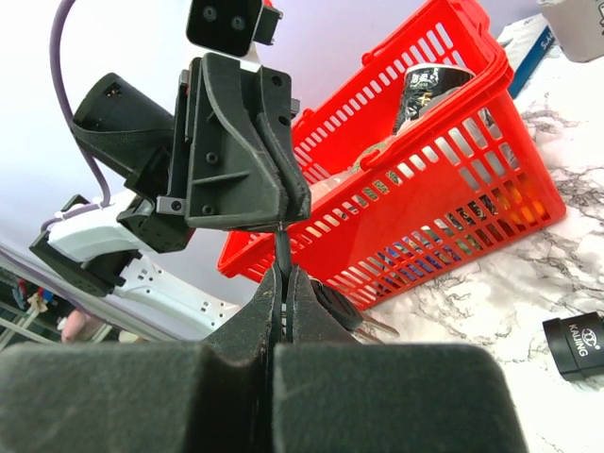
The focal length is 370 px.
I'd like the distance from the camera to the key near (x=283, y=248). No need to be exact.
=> 0.15 meters.
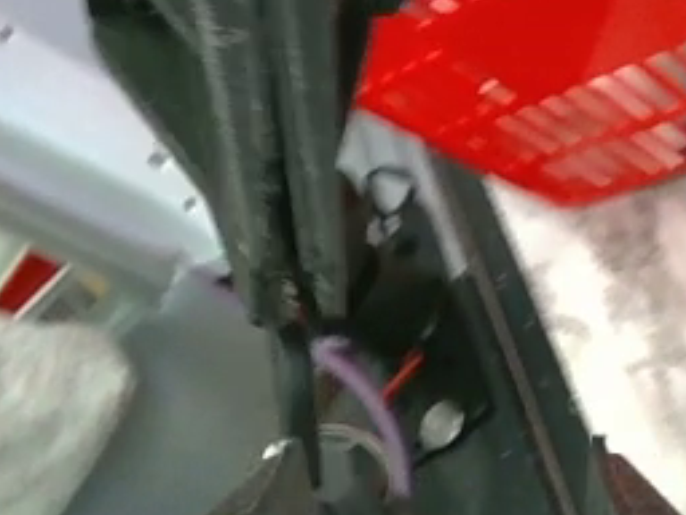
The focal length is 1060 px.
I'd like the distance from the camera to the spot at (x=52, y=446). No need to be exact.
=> 0.87 meters.
